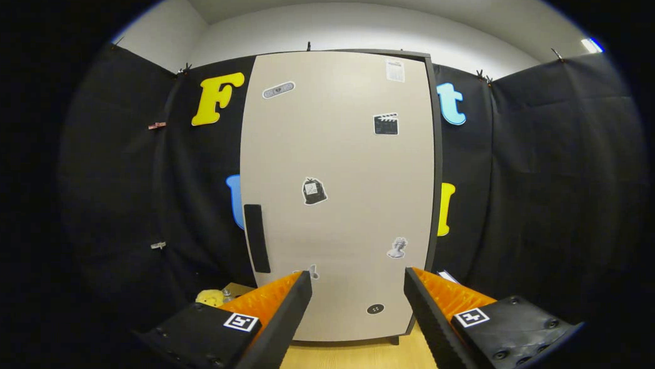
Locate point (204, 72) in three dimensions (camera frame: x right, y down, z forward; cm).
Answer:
(-66.8, -64.8, 75.8)

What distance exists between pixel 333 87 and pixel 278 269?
353 mm

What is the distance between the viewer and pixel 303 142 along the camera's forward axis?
30.4 cm

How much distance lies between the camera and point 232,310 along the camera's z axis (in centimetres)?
8.7

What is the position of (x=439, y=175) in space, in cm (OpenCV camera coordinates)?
(19.2, -1.9, 31.5)

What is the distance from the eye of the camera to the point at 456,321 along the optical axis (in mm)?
59

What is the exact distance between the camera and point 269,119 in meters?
0.298

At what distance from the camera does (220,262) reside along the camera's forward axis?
0.830 metres

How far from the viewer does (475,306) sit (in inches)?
2.70

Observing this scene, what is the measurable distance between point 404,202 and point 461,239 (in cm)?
86.9

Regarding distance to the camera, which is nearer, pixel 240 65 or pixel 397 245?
pixel 397 245

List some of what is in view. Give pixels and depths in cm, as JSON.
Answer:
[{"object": "shoe cabinet", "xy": [339, 196], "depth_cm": 31.1}]

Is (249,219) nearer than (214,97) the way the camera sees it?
Yes

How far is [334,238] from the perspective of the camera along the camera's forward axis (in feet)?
1.028

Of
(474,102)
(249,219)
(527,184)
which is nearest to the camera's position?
(249,219)

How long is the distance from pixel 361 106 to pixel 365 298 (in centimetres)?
39.1

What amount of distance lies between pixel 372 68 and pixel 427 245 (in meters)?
0.377

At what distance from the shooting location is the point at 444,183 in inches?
33.93
